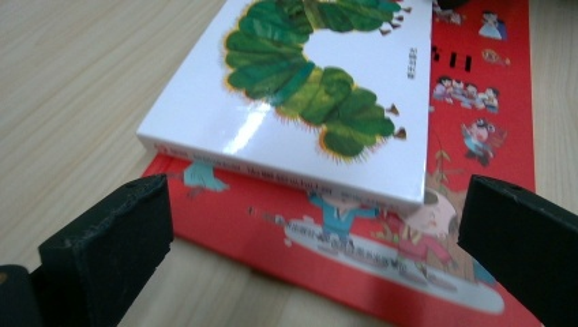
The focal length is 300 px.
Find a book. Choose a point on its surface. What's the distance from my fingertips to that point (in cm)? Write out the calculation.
Where the fingertips would meet: pixel (314, 183), depth ≈ 11.4 cm
Book: pixel (292, 105), depth ≈ 14.3 cm
Forward = object depth − fingertip depth = 14.3 − 11.4 = 2.9 cm
Right of the fingertips ≈ -0.8 cm
Down from the fingertips ≈ -3.5 cm
Total distance = √(forward² + right² + down²) = √(2.9² + (-0.8)² + (-3.5)²) = 4.6 cm
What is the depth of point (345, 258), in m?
0.120
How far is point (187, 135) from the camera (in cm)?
13.4
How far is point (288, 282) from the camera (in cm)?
12.5
